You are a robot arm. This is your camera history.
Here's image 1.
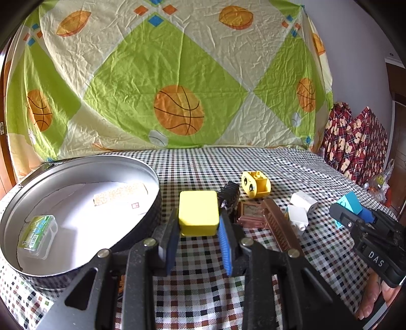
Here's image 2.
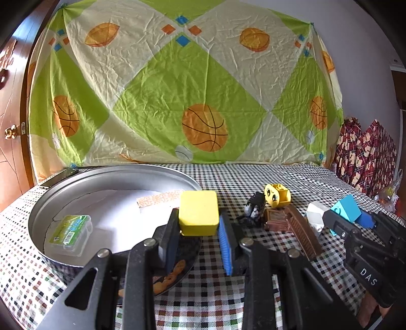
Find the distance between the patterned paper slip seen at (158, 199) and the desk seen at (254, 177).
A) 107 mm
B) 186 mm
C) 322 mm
C

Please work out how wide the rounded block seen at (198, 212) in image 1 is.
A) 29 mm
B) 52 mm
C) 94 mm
A

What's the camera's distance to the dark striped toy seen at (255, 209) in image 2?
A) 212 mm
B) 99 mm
A

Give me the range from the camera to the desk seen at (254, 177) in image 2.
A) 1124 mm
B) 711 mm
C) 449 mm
C

